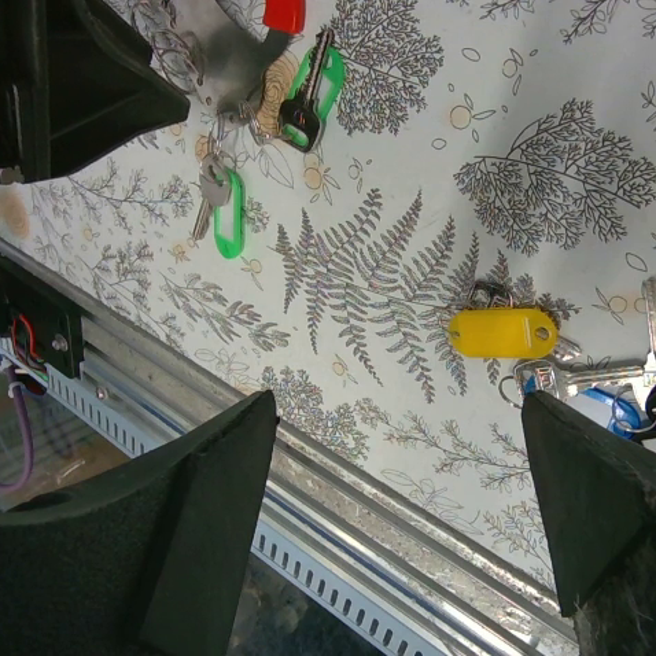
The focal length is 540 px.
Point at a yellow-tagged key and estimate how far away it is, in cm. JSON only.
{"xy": [482, 332], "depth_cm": 23.2}
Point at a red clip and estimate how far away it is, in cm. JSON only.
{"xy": [293, 17], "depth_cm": 22.9}
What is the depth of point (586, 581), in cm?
10.0
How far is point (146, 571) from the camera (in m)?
0.075
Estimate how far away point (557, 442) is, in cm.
11.9
